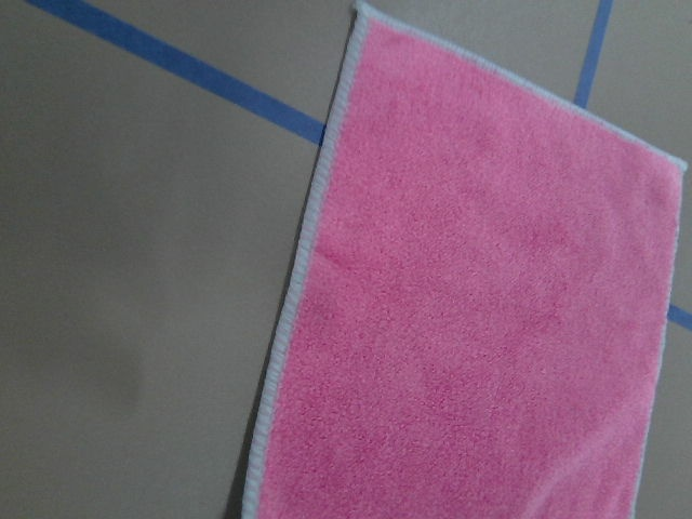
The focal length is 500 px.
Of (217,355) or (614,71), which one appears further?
(614,71)

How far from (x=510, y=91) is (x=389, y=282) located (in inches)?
4.88

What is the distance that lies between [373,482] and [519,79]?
0.22m

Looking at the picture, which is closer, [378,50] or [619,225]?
[378,50]

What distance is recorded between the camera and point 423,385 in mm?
238

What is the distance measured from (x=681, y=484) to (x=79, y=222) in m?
0.37

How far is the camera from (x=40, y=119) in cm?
18.0

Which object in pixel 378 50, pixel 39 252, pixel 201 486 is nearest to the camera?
pixel 39 252

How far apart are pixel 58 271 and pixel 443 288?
0.17m

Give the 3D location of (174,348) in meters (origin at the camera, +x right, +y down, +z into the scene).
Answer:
(-0.067, 0.034, 0.198)

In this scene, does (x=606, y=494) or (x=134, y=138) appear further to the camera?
(x=606, y=494)

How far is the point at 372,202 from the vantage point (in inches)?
9.12

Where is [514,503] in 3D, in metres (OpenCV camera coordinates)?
(0.087, 0.125, 0.258)

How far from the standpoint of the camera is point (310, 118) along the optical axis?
22.1cm

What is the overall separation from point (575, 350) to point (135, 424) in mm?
228

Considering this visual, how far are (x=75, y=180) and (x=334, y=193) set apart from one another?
10.3 centimetres

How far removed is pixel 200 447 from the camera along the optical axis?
20.1cm

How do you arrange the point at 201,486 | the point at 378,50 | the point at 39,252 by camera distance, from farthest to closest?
1. the point at 378,50
2. the point at 201,486
3. the point at 39,252

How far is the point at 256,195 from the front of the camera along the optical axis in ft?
0.69

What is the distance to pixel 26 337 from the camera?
0.585ft

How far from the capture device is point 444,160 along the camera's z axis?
0.813ft

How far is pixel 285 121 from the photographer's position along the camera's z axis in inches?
8.51

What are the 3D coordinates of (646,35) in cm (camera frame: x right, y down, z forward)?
(18.4, -13.9, 30.7)
